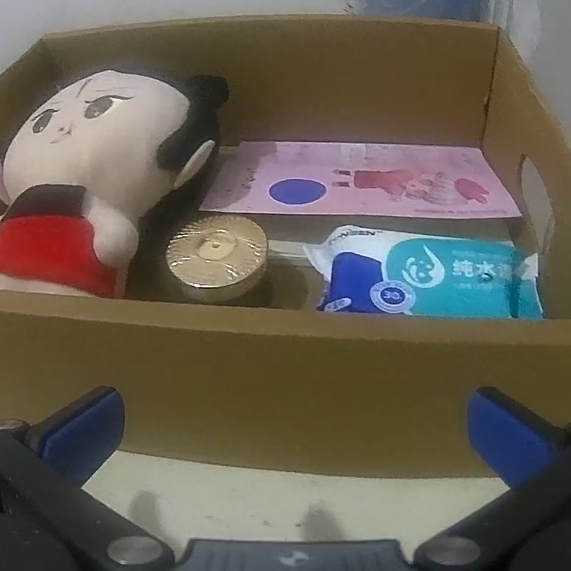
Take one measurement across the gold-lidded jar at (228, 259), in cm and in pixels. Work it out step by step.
True span ≈ 5.4 cm
Edges: (165, 259), (267, 259)
Apparent span = 267 − 165 = 102 px
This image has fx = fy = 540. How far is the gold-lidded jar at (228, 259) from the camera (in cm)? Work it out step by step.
Distance = focal length × true span / apparent span = 540 × 5.4 / 102 = 28.6 cm
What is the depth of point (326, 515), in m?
0.244
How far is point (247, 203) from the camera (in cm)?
34.6
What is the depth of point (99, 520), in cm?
6.2
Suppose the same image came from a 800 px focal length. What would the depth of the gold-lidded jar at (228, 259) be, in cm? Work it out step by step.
Distance = focal length × true span / apparent span = 800 × 5.4 / 102 = 42.4 cm
